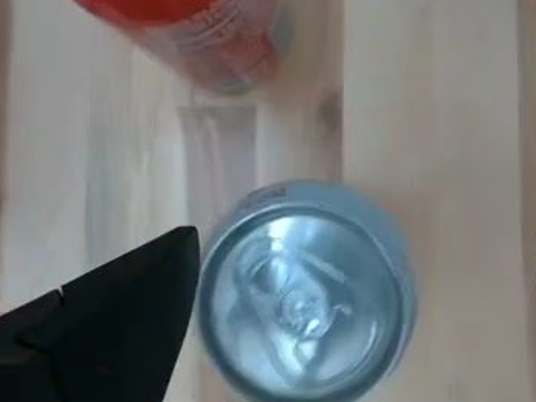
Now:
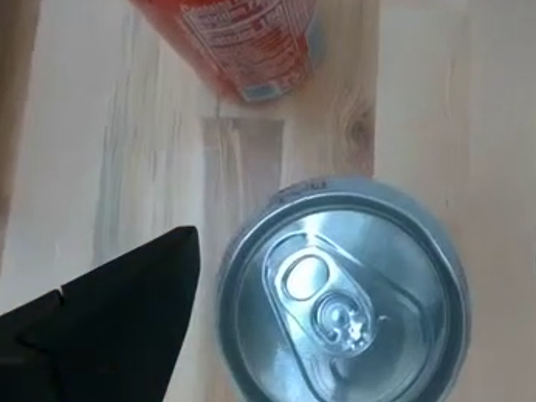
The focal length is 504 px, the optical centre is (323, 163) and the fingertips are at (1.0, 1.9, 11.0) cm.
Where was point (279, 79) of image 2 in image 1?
[248, 72]
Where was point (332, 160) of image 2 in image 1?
[303, 141]
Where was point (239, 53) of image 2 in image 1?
[206, 56]
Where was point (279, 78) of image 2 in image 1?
[247, 71]
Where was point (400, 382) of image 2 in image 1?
[353, 360]
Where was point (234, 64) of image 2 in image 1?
[203, 65]
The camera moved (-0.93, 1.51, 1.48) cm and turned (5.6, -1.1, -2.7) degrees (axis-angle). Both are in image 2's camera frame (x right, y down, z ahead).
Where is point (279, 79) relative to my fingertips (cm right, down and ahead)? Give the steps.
In image 1: (248, 72)
Lens distortion: small
With the camera's turn undone = (248, 72) rotated by (-5.6, 1.1, 2.7) degrees = (262, 119)
Disparity in y = 119 - 79 = 40 px
Pixels from centre = 119 - 163 = -44 px
Depth = (focal length * move down - pixels from centre * move ahead) / disparity = (504 * 1.51 - (-44) * 1.48) / 40 = (761.04 - (-65.12)) / 40 = 826.16 / 40 = 20.7 cm
Right of the camera = (x - centre x) * depth / focal length = (279 - 323) * 20.7 / 504 = -1.8 cm
Down from the camera = (y - centre y) * depth / focal length = (79 - 163) * 20.7 / 504 = -3.4 cm
Offset = (right, down, depth) - fingertips = (-1.8, -3.4, 20.7) - (1.0, 1.9, 11.0) = (-2.8, -5.3, 9.7) cm
Between the fingers? no
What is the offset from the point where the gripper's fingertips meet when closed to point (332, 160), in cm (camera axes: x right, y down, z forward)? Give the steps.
In image 1: (303, 141)
Lens distortion: small
With the camera's turn undone = (303, 141) rotated by (-5.6, 1.1, 2.7) degrees = (313, 190)
Disparity in y = 190 - 160 = 30 px
Pixels from centre = 190 - 163 = 27 px
Depth = (focal length * move down - pixels from centre * move ahead) / disparity = (504 * 1.51 - 27 * 1.48) / 30 = (761.04 - 39.96) / 30 = 721.08 / 30 = 24.0 cm
Right of the camera = (x - centre x) * depth / focal length = (332 - 323) * 24.0 / 504 = 0.4 cm
Down from the camera = (y - centre y) * depth / focal length = (160 - 163) * 24.0 / 504 = -0.1 cm
Offset = (right, down, depth) - fingertips = (0.4, -0.1, 24.0) - (1.0, 1.9, 11.0) = (-0.6, -2.0, 13.0) cm
Between the fingers? no
